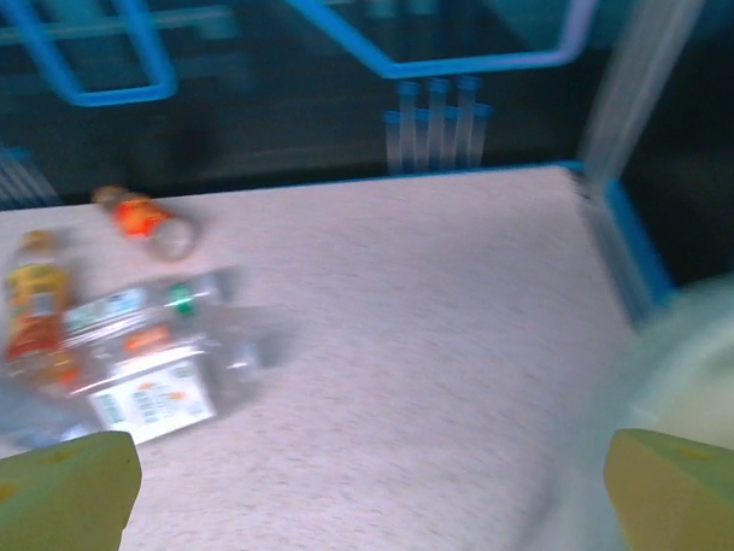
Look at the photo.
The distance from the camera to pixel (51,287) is 21 in.
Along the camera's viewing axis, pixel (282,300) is 22 in out.
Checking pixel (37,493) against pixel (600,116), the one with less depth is pixel (37,493).
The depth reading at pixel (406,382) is 19 in.
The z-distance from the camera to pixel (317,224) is 24 in.
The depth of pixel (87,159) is 25 in.
